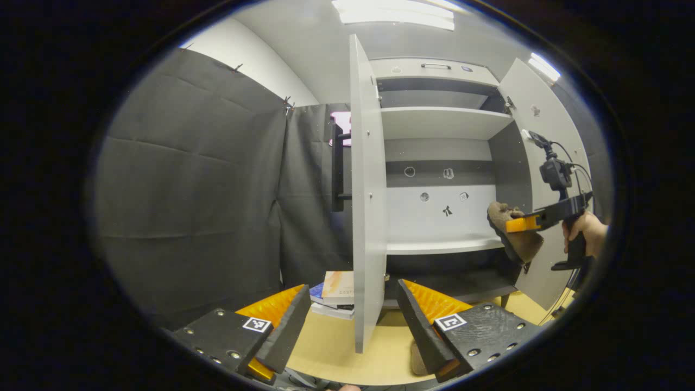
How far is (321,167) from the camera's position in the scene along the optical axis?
107.0 cm

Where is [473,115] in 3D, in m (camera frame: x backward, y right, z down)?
(-0.416, 0.423, -0.319)

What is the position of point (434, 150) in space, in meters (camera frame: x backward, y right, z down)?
(-0.692, 0.382, -0.243)

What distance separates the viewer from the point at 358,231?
7.57 inches

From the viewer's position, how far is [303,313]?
115mm

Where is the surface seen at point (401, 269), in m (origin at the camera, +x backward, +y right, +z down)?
(-0.653, 0.219, 0.344)

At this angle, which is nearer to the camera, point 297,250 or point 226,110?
point 226,110

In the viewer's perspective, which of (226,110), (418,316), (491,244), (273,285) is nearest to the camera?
(418,316)

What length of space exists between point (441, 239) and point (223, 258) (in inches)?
41.48

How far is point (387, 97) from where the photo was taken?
0.603 meters

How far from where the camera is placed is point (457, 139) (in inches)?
25.97

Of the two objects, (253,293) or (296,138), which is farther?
(296,138)

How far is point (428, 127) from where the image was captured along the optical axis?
0.579 meters

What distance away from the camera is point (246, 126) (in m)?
0.824

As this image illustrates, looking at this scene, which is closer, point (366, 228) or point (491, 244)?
point (366, 228)

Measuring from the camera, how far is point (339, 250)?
3.467 ft

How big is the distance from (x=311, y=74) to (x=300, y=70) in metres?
0.185

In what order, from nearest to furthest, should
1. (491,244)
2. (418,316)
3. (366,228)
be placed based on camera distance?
(418,316) → (366,228) → (491,244)

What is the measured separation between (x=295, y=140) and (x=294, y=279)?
44.41 inches

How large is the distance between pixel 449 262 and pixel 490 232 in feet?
0.811

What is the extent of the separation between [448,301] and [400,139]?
0.771m

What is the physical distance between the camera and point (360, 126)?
198 millimetres

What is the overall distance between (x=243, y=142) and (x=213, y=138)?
209 millimetres
